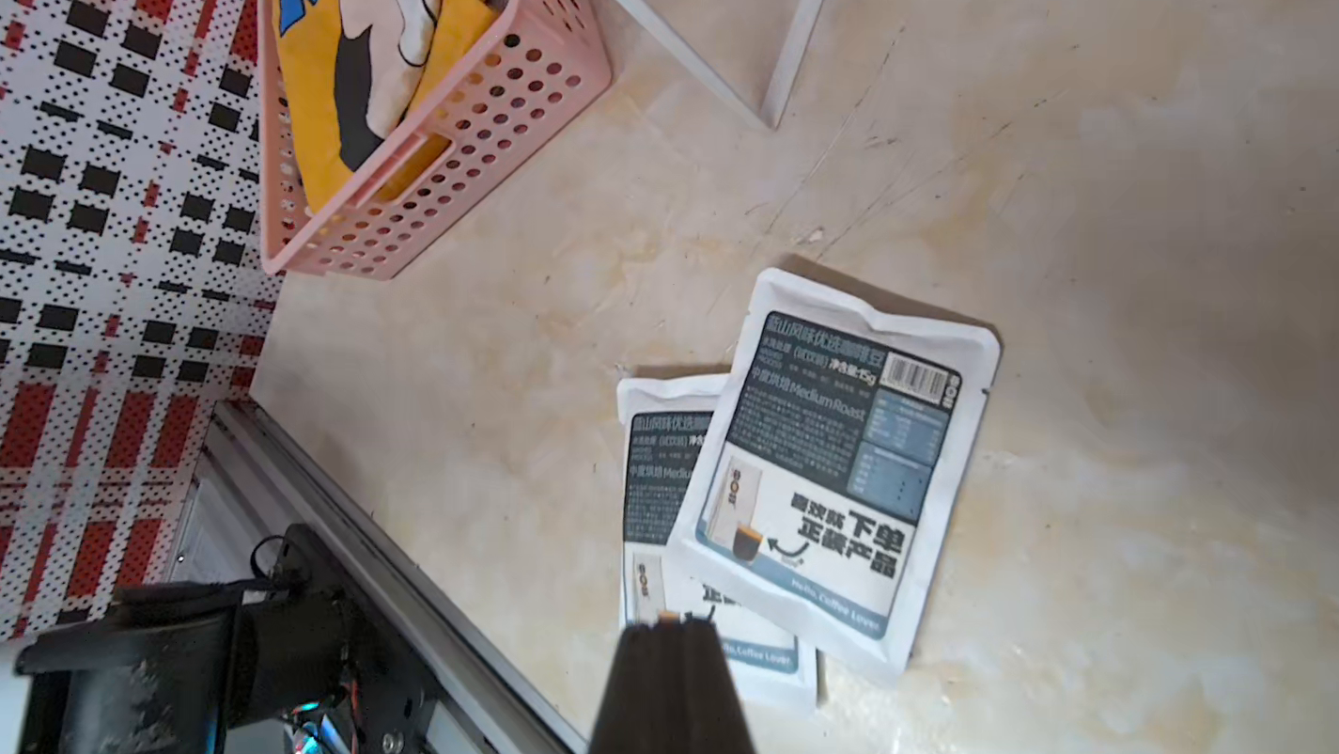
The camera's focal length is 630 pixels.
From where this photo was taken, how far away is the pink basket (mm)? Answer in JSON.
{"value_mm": 342}

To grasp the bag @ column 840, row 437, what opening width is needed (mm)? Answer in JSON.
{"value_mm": 97}

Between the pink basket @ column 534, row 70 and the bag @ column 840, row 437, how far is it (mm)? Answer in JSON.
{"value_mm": 238}

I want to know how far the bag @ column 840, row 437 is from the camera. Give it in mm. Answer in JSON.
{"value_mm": 241}

